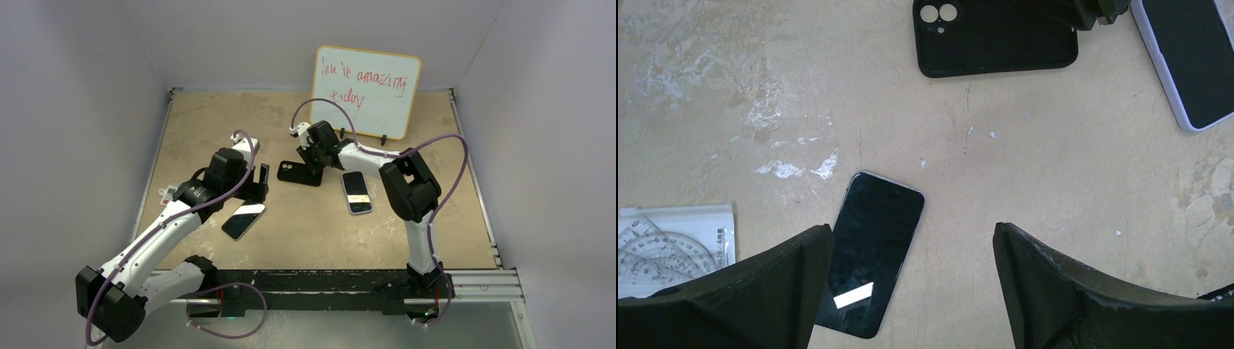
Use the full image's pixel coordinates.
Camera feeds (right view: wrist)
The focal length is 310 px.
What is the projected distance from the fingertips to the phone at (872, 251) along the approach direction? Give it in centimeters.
5.8 centimeters.
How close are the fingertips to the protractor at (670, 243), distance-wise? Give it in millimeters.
247 millimeters.
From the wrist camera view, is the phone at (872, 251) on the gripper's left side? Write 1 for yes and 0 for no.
1
